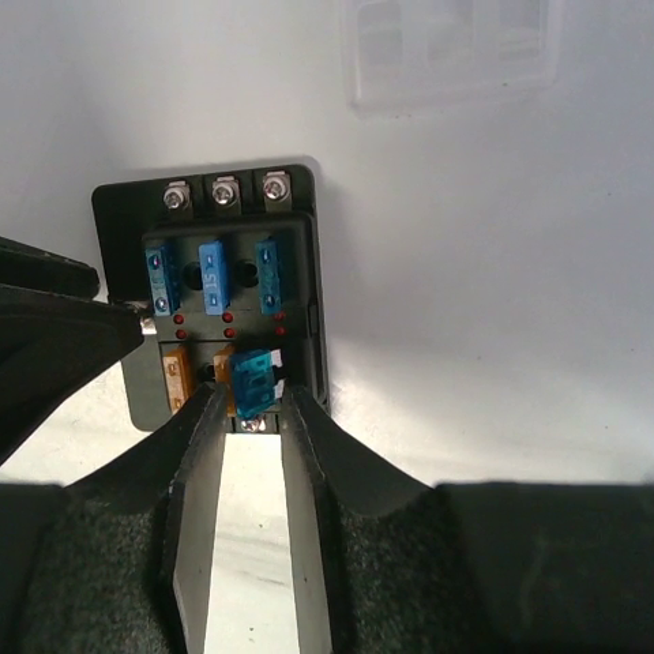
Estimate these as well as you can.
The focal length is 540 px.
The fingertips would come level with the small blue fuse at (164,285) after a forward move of 24mm.
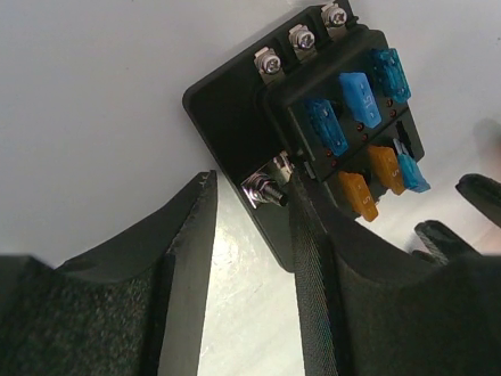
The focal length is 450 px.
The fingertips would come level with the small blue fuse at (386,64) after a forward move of 26mm.
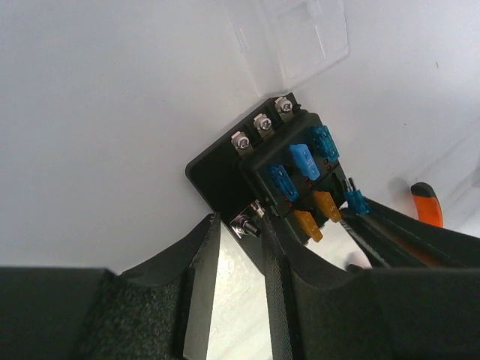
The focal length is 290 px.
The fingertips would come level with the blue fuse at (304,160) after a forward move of 16mm.
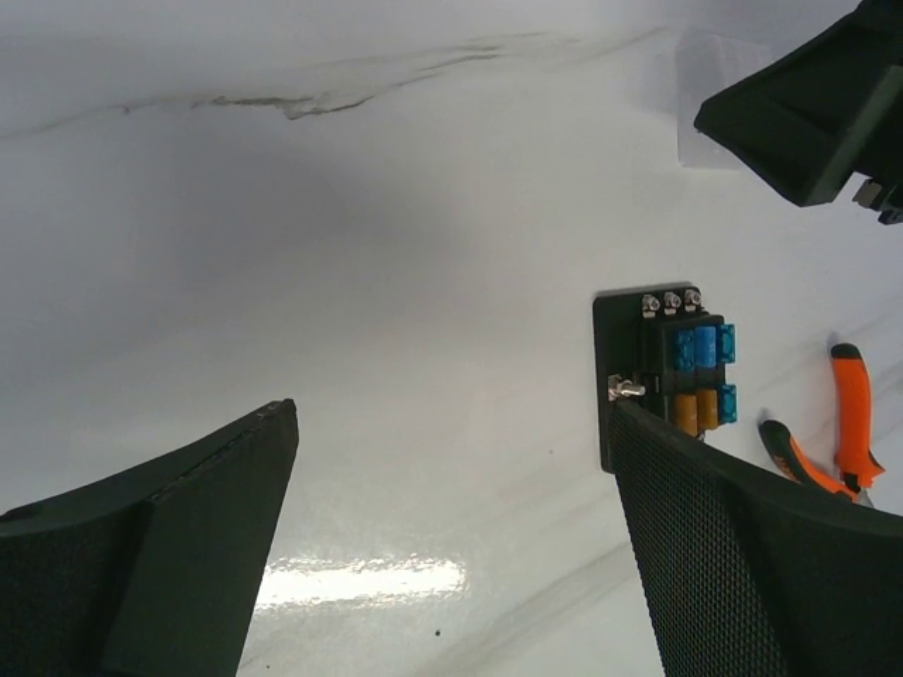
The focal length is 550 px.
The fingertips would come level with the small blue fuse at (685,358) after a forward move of 74mm.
